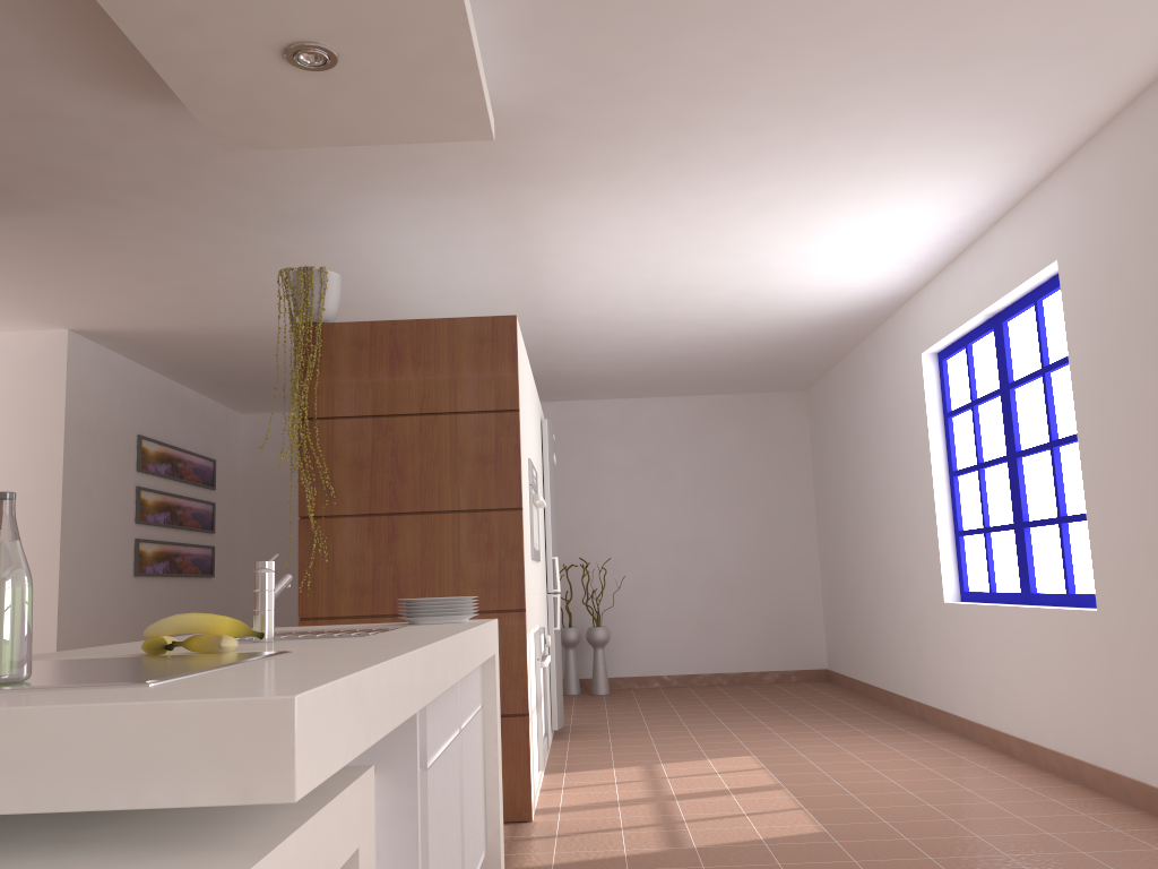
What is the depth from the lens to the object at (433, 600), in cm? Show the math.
Opposite edges: (398, 599), (478, 599)
True span across the line of sight ≈ 23.2 cm
Apparent span = 478 - 398 = 80 px
Focal length ≈ 1000 px
Depth = focal length × true span / apparent span = 1000 × 23.2 / 80 = 290.0 cm
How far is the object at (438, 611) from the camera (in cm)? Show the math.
Opposite edges: (399, 611), (478, 609)
True span across the line of sight ≈ 23.0 cm
Apparent span = √((478 - 399)² + (611 - 609)²) = 79 px
Depth = focal length × true span / apparent span = 1000 × 23.0 / 79 = 291.1 cm
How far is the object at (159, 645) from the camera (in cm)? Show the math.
Opposite edges: (141, 648), (177, 643)
True span across the line of sight ≈ 6.4 cm
Apparent span = √((177 - 141)² + (648 - 643)²) = 36 px
Depth = focal length × true span / apparent span = 1000 × 6.4 / 36 = 177.8 cm
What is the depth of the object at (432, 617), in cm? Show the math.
Opposite edges: (399, 616), (477, 614)
True span across the line of sight ≈ 22.9 cm
Apparent span = √((477 - 399)² + (616 - 614)²) = 78 px
Depth = focal length × true span / apparent span = 1000 × 22.9 / 78 = 293.6 cm
